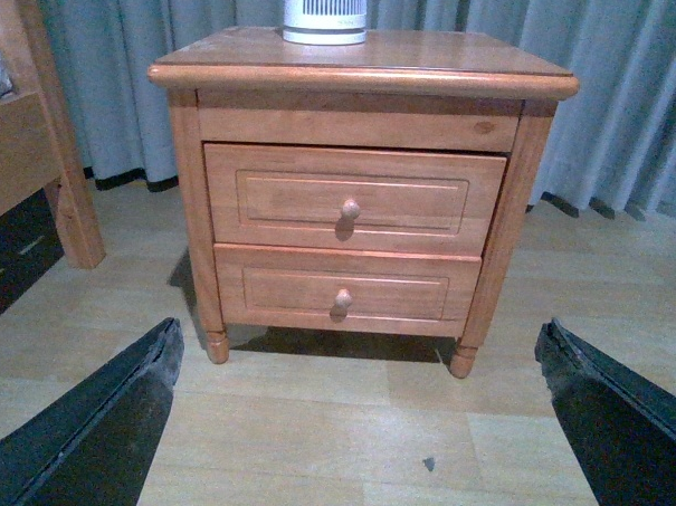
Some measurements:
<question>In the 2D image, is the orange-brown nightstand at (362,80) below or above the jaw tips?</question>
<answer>above</answer>
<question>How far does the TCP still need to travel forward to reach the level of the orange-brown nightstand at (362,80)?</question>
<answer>16.3 inches</answer>
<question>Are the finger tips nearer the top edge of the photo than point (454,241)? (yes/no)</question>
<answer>no</answer>
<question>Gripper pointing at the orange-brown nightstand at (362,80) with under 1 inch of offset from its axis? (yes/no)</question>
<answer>no</answer>
